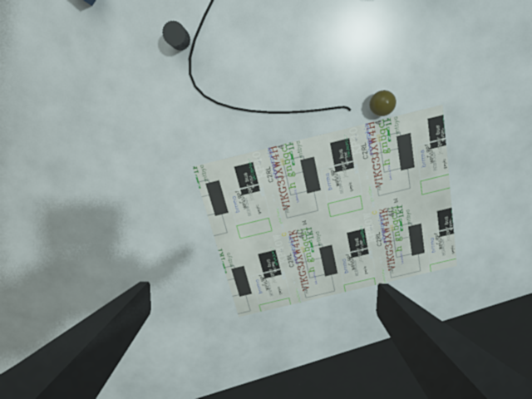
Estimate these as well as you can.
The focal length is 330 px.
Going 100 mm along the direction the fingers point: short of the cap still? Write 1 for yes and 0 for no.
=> 1
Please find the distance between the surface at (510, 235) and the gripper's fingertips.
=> 442 mm
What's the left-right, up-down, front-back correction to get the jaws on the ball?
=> Right by 125 mm / up by 98 mm / forward by 249 mm
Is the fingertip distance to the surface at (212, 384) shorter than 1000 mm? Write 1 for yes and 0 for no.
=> 1
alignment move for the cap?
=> Left by 86 mm / up by 160 mm
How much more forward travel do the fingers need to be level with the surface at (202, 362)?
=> 308 mm
